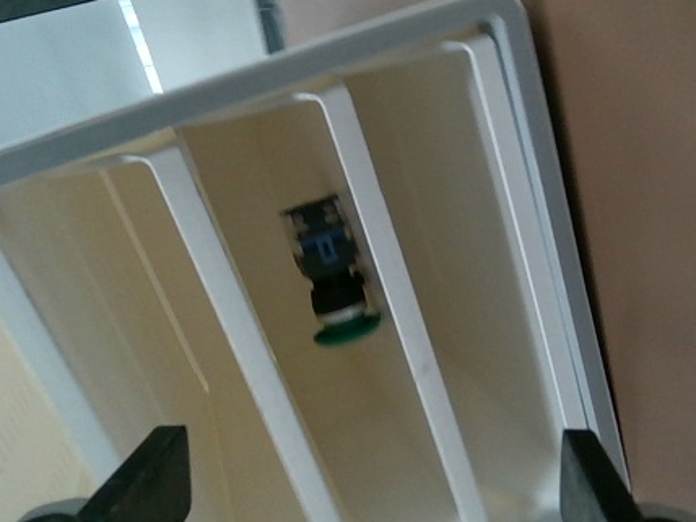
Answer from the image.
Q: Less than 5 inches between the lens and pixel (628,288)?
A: No
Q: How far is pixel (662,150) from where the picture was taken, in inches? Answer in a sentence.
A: In camera coordinates, pixel (662,150) has a depth of 8.4 inches.
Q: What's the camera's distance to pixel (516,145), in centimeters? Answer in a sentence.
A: Pixel (516,145) lies at roughly 26.9 centimeters from the camera.
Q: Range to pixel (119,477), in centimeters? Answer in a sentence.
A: The estimated depth of pixel (119,477) from the camera is 13.2 centimeters.
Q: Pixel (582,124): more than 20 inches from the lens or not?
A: No
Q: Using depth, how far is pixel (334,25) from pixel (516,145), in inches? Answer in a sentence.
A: The distance from pixel (334,25) to pixel (516,145) is 12.0 inches.
